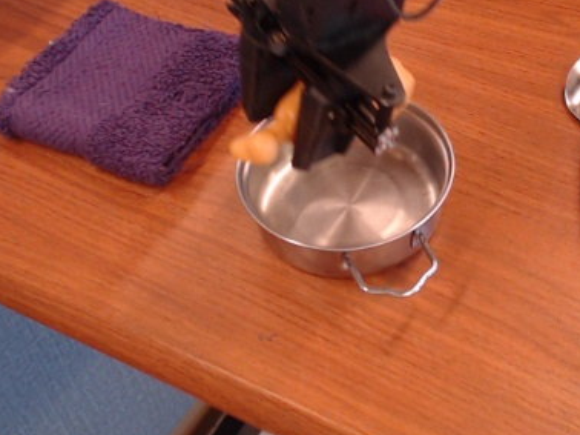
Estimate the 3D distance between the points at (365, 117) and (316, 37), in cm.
3.6
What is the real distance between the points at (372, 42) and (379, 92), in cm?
2.8
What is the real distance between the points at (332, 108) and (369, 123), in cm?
1.6
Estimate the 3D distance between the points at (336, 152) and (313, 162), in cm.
2.1
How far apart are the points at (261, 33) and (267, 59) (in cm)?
1.3
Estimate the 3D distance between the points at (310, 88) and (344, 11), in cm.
3.5
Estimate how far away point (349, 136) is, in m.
0.398
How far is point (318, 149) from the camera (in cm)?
37.8
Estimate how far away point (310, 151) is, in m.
0.380
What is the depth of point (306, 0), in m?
0.346
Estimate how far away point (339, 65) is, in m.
0.352
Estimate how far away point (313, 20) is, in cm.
34.7
